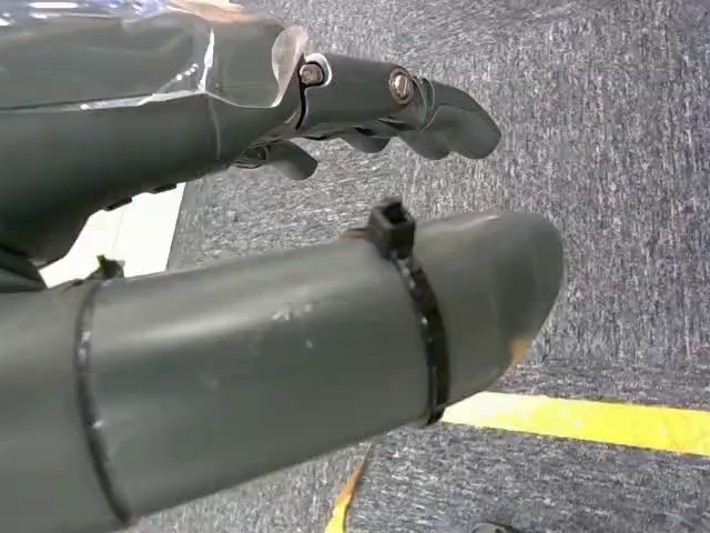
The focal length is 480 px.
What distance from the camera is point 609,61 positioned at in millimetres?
487

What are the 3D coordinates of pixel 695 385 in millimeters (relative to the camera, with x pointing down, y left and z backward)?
(101, -287, -386)

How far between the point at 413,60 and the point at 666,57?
0.305 metres

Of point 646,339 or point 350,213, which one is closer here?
point 646,339

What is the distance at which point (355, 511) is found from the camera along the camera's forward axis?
21.01 inches

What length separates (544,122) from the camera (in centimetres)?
51.8

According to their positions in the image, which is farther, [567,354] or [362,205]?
[362,205]

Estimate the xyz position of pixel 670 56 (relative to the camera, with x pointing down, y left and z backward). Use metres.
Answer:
(-0.208, -0.311, -0.454)

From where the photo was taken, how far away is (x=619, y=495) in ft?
1.315

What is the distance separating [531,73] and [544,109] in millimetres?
51

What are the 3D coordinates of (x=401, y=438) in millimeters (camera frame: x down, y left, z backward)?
(191, -52, -527)

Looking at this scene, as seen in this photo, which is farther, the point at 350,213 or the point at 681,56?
the point at 350,213

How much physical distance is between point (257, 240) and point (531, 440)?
471 mm

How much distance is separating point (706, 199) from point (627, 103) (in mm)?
125

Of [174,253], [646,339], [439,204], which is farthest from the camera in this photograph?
[174,253]

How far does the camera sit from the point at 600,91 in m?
0.487

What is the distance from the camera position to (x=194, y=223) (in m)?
0.826

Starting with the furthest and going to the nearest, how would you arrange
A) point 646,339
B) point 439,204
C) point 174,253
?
point 174,253 > point 439,204 > point 646,339

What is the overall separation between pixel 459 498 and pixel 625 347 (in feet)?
0.724

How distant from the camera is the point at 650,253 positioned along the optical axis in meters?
0.428

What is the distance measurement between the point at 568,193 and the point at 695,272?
0.452ft

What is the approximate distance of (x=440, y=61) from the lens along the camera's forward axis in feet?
2.024

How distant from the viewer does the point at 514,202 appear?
51.6 centimetres
